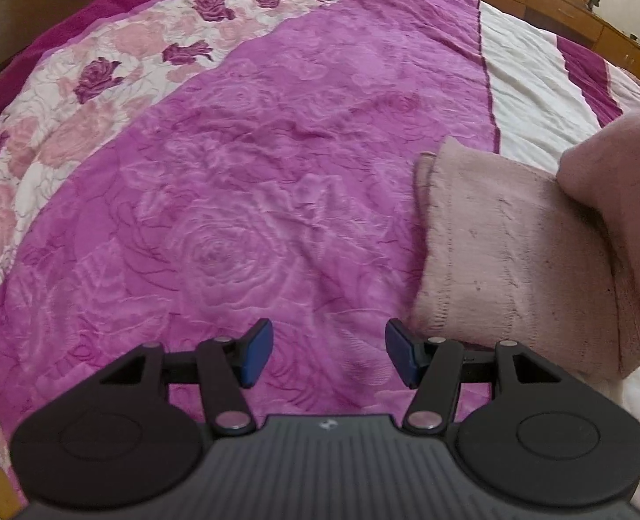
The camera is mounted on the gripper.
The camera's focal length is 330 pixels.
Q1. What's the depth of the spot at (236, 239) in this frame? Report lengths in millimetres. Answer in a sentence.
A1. In this image, the depth of the spot at (236, 239) is roughly 232 millimetres.

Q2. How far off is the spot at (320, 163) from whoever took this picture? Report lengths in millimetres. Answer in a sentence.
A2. Relative to the camera, the spot at (320, 163) sits at a depth of 289 millimetres.

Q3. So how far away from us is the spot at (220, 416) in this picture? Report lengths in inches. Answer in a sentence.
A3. The spot at (220, 416) appears at a camera distance of 2.5 inches.

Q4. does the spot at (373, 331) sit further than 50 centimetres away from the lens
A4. no

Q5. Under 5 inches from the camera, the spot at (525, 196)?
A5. no

